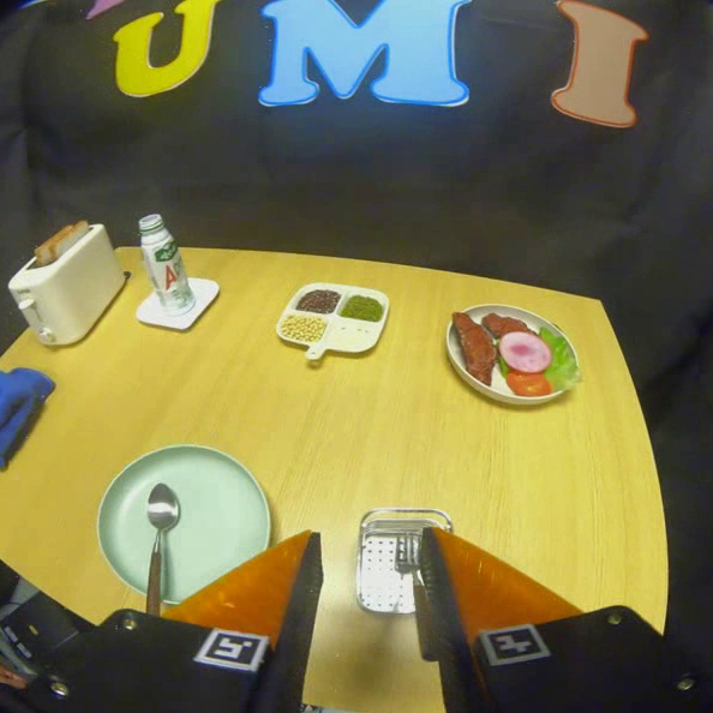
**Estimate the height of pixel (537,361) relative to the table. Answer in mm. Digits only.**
32

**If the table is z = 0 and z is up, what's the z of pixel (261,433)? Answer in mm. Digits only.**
0

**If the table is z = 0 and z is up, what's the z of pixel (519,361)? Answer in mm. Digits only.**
29

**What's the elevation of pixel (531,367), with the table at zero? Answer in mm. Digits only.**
30

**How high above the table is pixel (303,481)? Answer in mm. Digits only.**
0

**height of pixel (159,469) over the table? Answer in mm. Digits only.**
17

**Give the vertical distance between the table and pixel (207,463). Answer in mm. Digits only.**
18

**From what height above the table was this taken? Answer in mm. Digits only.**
391

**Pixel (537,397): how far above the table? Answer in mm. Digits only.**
27

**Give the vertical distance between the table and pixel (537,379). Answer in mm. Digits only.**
25

